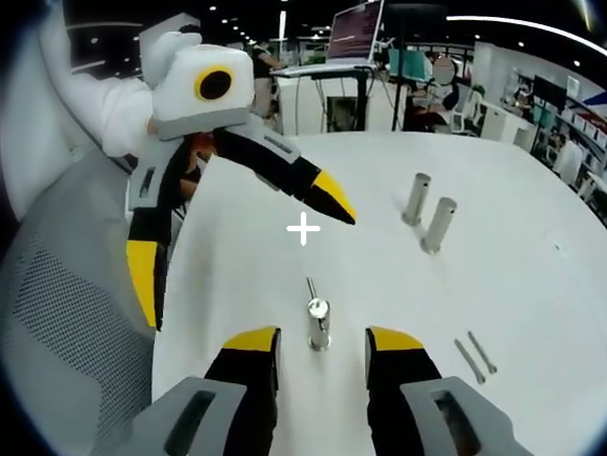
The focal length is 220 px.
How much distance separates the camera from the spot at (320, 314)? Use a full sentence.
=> The camera's distance to the spot at (320, 314) comes out to 4.7 in.
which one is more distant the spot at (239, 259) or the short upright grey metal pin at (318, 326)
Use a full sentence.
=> Looking at the spot at (239, 259) and the short upright grey metal pin at (318, 326), the one further back is the spot at (239, 259).
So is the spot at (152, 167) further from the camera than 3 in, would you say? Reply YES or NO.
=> YES
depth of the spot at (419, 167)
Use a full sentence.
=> The camera depth at the spot at (419, 167) is 14.7 in.
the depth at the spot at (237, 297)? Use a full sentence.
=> The camera sees the spot at (237, 297) at a depth of 7.8 in.
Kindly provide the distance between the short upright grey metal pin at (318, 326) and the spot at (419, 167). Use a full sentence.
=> A string stretched from the short upright grey metal pin at (318, 326) to the spot at (419, 167) would measure 14.6 in.
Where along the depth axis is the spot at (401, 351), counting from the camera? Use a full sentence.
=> From the lens, the spot at (401, 351) is about 3.1 in away.
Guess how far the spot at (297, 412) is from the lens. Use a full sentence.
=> The spot at (297, 412) has a depth from the camera of 4.7 in.
